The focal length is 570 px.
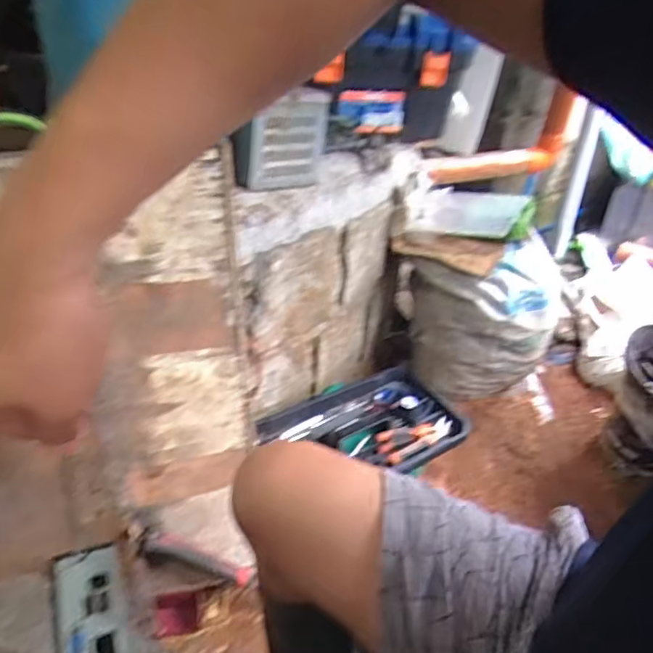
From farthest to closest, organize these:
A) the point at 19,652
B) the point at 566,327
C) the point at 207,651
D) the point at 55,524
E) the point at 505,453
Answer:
the point at 566,327 > the point at 505,453 > the point at 207,651 > the point at 55,524 > the point at 19,652

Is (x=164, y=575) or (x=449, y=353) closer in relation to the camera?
(x=164, y=575)

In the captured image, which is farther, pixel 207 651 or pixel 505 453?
pixel 505 453

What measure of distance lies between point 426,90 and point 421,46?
182 mm

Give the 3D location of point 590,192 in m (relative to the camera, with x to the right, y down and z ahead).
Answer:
(1.134, -0.574, 2.436)

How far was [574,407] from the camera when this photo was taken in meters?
1.392

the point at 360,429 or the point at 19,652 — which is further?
the point at 360,429

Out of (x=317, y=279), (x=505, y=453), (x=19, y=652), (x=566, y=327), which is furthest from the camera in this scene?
(x=566, y=327)

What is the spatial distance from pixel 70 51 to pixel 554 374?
4.455 feet

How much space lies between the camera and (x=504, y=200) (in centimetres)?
144.3

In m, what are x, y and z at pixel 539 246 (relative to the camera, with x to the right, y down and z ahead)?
(0.907, -0.342, 2.420)

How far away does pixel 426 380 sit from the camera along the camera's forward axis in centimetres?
139.7

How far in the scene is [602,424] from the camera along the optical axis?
52.79 inches

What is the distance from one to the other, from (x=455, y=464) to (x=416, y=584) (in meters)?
0.782

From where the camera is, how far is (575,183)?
2360mm

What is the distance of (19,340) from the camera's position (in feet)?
0.757

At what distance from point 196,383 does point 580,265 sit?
2.229 m

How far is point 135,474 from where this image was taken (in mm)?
821

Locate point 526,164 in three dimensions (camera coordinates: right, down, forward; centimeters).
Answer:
(67.8, -55.0, 192.7)

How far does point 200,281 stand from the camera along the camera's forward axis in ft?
2.564

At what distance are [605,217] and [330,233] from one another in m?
2.001

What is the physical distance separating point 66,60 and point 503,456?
1.105m

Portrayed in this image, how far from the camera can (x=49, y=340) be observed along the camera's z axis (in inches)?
9.29
